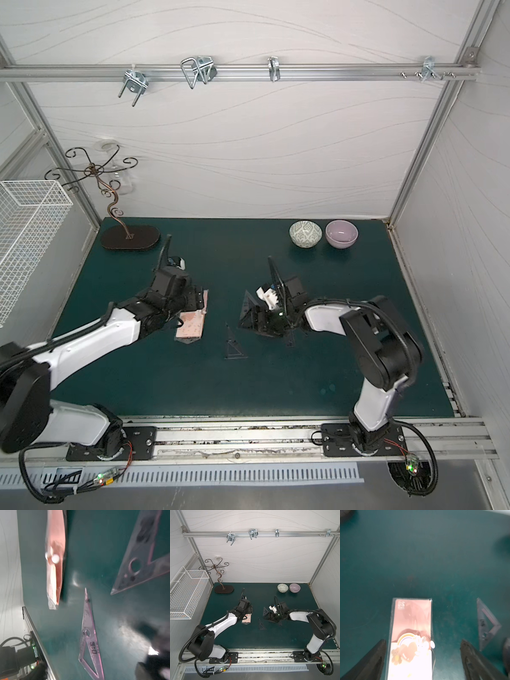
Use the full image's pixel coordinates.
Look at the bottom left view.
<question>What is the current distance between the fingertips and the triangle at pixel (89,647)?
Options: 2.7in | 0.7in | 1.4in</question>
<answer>2.7in</answer>
